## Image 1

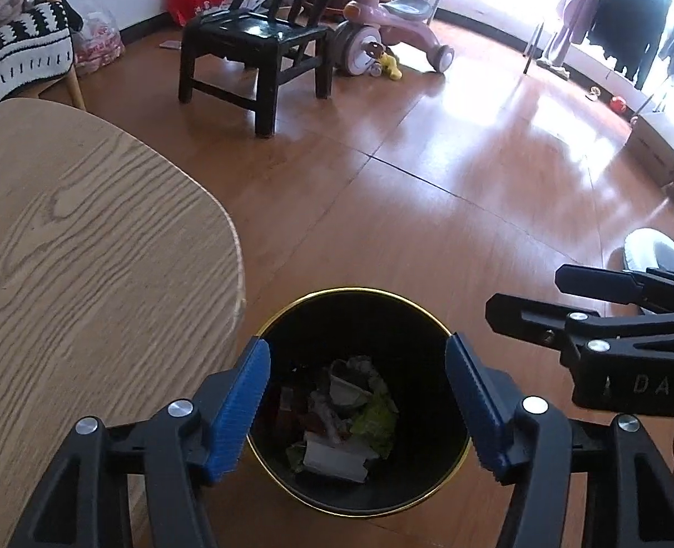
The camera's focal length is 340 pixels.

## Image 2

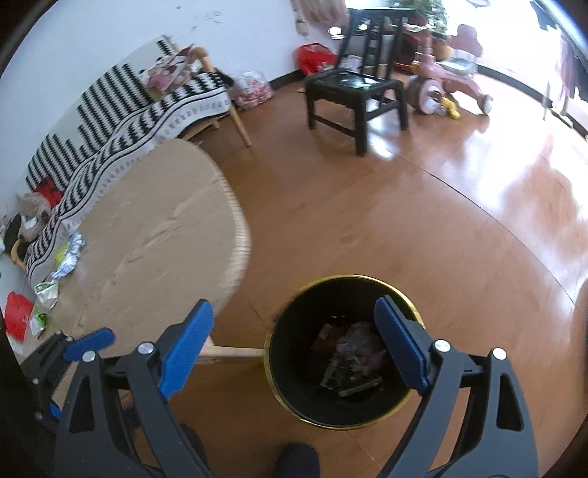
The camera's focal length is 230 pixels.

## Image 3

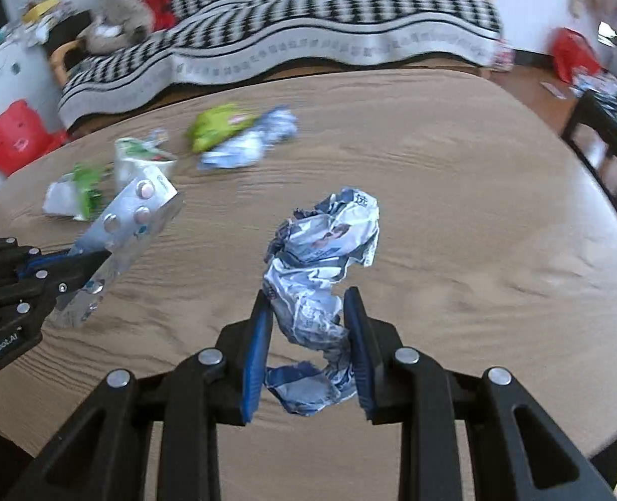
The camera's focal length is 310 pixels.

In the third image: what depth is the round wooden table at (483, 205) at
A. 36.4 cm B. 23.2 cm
B
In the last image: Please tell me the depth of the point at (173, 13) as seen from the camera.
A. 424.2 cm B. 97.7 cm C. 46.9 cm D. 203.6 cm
B
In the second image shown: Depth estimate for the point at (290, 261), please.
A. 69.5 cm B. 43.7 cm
A
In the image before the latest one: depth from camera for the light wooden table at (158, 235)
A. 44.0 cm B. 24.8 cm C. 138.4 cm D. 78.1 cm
B
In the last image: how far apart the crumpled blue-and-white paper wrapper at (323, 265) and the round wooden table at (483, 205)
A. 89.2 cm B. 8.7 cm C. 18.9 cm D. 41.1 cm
C
